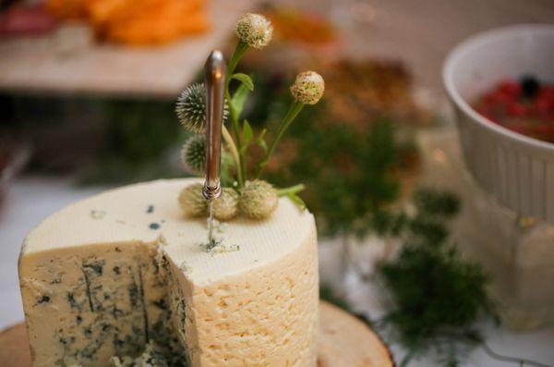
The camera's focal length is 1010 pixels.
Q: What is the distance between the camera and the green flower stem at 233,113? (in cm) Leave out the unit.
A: 70.6
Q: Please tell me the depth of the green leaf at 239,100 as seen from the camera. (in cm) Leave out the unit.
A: 71.4
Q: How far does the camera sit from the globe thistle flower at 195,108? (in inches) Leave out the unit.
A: 26.5
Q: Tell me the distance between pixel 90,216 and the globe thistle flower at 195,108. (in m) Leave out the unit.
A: 0.129
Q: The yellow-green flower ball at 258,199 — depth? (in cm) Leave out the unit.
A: 70.6
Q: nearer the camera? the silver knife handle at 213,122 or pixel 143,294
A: silver knife handle at 213,122
